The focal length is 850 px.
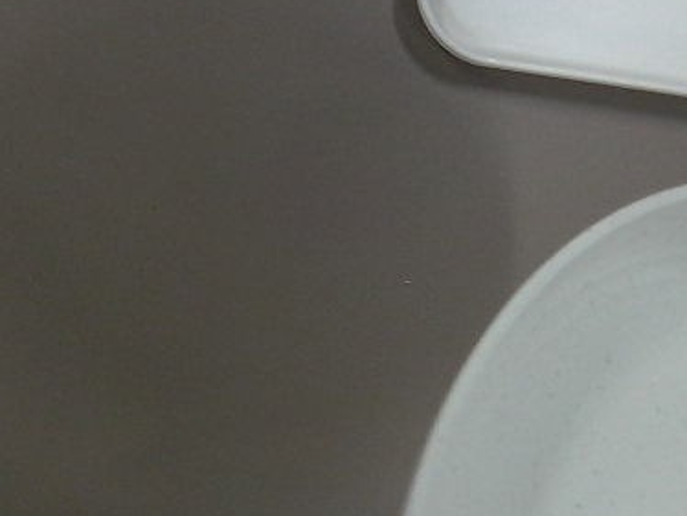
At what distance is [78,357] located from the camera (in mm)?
332

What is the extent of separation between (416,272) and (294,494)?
4.07 inches

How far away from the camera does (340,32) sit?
35.9 centimetres

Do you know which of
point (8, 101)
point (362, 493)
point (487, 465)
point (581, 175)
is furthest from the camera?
point (581, 175)

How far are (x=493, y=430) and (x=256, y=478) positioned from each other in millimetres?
175

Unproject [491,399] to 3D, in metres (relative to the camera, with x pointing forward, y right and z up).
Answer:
(0.193, 0.033, -0.031)

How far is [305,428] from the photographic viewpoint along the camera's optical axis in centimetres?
35.1

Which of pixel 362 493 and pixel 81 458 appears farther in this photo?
pixel 362 493

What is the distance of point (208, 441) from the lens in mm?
342

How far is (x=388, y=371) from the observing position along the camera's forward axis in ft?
1.176

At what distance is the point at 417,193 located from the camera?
14.34 inches

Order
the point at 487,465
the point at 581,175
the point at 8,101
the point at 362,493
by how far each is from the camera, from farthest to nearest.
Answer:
the point at 581,175 > the point at 362,493 > the point at 8,101 > the point at 487,465

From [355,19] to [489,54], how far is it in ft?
0.199

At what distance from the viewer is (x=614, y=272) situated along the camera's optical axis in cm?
20.2

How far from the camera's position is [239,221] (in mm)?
347

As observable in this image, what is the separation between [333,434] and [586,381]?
0.556 ft

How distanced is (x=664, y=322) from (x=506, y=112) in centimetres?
18.5

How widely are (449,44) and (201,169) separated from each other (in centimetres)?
11.8

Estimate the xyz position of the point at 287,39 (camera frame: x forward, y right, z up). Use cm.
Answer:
(35.4, -2.3, 9.2)

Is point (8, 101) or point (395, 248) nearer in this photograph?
point (8, 101)

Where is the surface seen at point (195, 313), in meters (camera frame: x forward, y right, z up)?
(0.342, -0.059, -0.022)

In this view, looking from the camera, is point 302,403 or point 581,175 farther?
point 581,175

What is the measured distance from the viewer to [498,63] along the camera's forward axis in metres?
0.365
